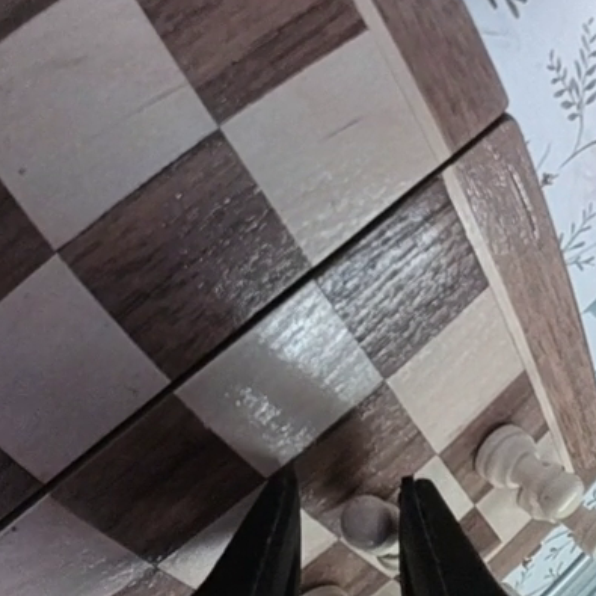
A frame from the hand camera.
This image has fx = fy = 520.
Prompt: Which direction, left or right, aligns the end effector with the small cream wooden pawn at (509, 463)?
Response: right

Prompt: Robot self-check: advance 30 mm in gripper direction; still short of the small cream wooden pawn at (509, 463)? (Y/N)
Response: N

